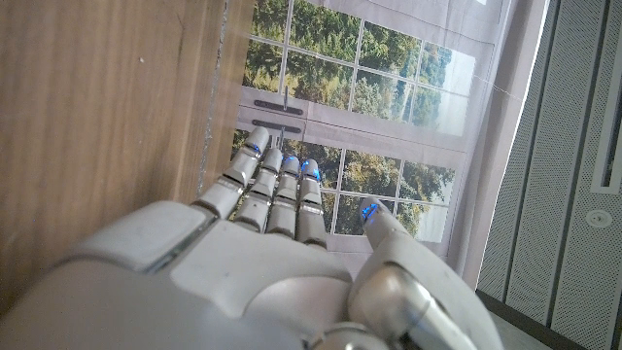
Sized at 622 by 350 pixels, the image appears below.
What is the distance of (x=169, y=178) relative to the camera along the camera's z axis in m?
0.190

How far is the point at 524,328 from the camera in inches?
44.38

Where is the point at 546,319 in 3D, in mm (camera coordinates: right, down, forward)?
(1122, 611, 1054)

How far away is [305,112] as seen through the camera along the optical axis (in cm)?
58.0

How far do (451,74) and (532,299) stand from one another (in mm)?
1196

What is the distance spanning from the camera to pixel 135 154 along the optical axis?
0.133 m

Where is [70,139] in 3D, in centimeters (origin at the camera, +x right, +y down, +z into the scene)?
(-9.7, -1.6, 8.6)

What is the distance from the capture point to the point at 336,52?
58.7cm

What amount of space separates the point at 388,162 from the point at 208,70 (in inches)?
21.03

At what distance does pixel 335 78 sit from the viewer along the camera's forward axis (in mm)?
592

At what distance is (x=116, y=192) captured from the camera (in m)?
0.120

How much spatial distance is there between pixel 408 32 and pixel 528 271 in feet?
4.286

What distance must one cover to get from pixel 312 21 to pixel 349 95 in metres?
0.196

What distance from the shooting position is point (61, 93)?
3.15 inches

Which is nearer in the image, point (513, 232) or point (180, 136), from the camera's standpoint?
point (180, 136)

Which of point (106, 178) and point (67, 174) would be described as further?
point (106, 178)

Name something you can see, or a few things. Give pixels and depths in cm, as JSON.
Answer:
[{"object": "wooden table", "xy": [97, 116], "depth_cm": 9.8}]

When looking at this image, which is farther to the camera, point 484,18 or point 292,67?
point 484,18
